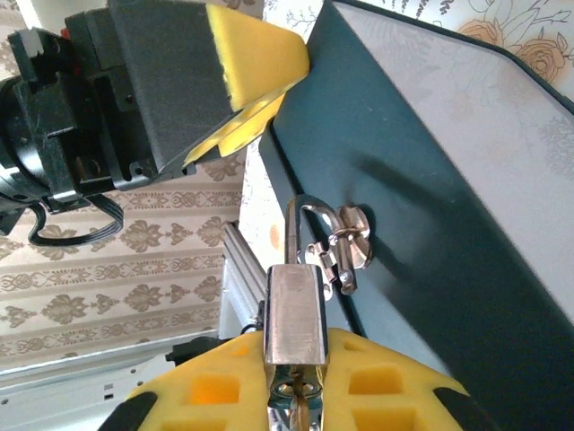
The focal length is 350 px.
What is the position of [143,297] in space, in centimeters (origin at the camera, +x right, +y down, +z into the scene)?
(-29.3, 16.4, 69.6)

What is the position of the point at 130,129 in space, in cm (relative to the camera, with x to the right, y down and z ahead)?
(-6.2, -3.3, 13.5)

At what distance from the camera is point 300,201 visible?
0.369 feet

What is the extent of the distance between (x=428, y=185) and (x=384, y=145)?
1.9cm

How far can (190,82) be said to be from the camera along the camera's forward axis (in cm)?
11.7

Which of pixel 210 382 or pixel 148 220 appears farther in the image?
pixel 148 220

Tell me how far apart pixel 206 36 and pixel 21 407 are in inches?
15.08

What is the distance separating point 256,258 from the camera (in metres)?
0.583

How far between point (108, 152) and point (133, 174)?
1.2 cm

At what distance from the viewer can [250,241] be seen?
22.72 inches

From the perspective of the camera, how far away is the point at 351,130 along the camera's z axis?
0.367 ft

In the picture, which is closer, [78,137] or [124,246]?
[78,137]

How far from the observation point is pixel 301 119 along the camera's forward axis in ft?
0.460

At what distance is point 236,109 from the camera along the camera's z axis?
118 mm

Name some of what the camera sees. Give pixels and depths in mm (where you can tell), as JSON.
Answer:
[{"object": "small grey metal padlock", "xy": [294, 310], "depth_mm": 80}, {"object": "dark blue box", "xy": [448, 180]}, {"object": "key", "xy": [299, 415], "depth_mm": 75}, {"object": "silver hasp", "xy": [360, 251], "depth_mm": 107}]

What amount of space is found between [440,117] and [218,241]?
0.647m

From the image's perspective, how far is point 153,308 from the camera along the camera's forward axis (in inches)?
28.25

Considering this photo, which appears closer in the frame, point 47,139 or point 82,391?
point 47,139
